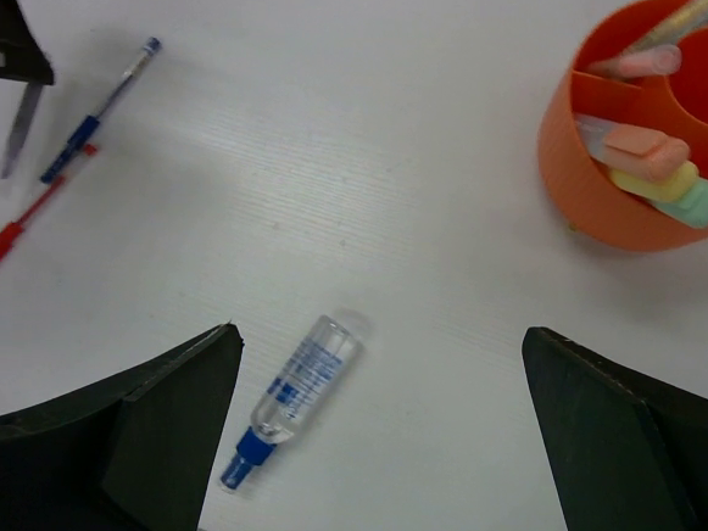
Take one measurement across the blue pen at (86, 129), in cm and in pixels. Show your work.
Actual size ≈ 14.7 cm
Edges: (45, 183), (156, 39)
Size in the image = √((156 − 45)² + (183 − 39)²) = 182 px
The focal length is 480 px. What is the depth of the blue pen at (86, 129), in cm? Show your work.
Distance from the camera = focal length × actual size / size in the image = 480 × 14.7 / 182 = 38.8 cm
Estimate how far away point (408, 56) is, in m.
0.38
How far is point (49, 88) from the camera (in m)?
0.39
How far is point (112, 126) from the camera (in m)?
0.38
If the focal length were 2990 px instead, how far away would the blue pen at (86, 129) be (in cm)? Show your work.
Distance from the camera = focal length × actual size / size in the image = 2990 × 14.7 / 182 = 241.5 cm
